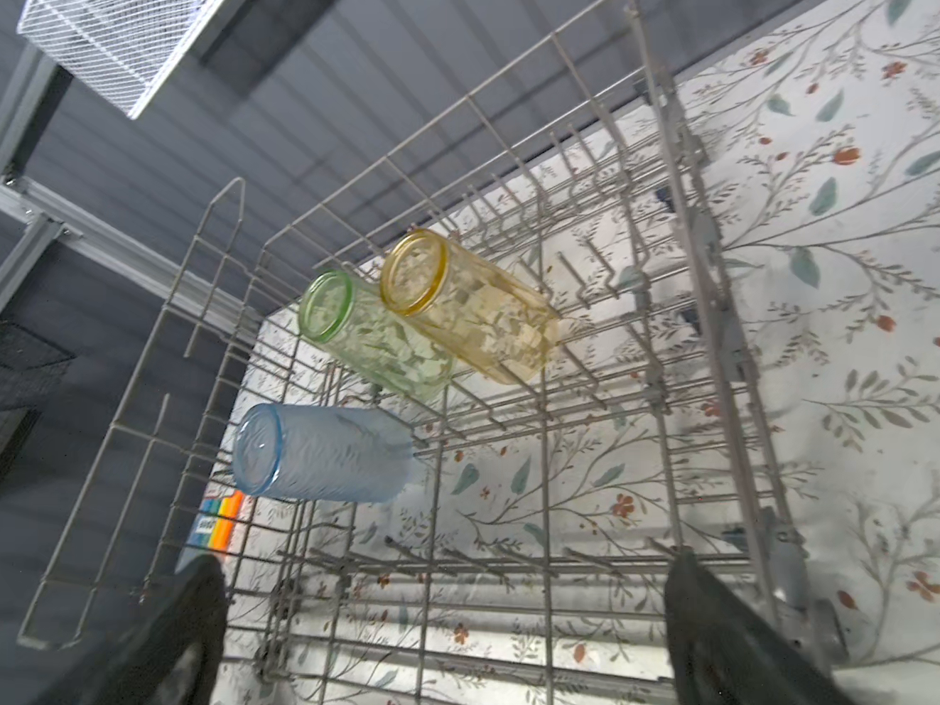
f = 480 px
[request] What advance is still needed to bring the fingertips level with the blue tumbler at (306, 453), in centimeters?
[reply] About 22.5 cm
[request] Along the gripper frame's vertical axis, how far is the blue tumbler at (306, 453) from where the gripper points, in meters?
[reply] Down: 0.176 m
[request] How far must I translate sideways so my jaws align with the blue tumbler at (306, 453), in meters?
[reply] Left: 0.104 m
